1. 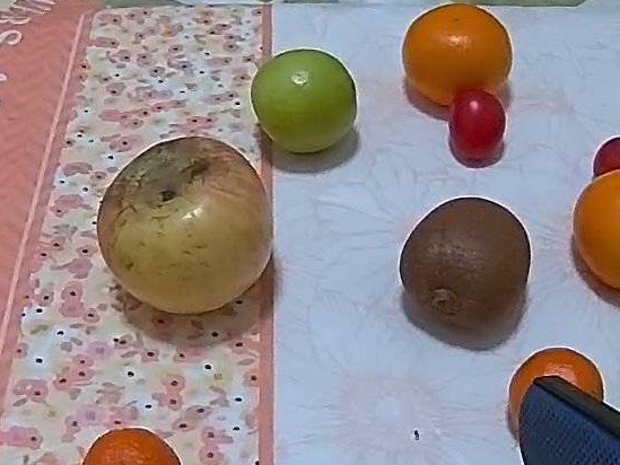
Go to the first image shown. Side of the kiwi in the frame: right.
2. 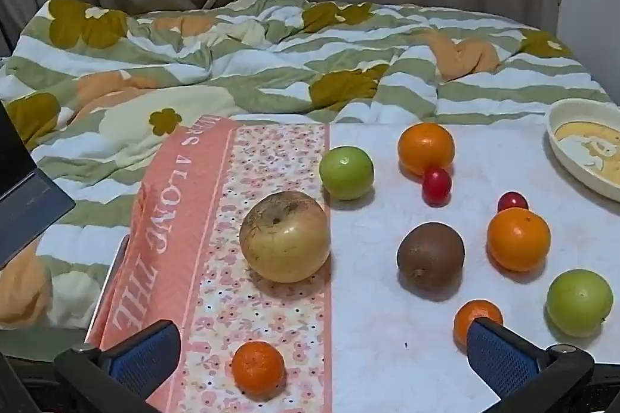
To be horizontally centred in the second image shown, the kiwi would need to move left.
